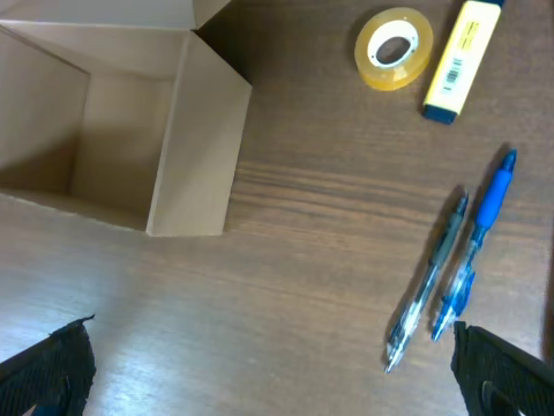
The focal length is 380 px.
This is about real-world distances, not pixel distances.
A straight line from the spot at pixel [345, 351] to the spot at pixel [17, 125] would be 34.3 centimetres long.
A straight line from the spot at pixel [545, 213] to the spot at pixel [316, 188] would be 16.2 centimetres long.
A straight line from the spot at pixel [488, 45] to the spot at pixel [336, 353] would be 25.9 centimetres long.
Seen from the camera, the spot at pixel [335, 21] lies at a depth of 30.9 centimetres.
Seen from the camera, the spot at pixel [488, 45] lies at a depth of 27.1 centimetres.
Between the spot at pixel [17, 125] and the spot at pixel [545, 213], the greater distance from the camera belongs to the spot at pixel [17, 125].
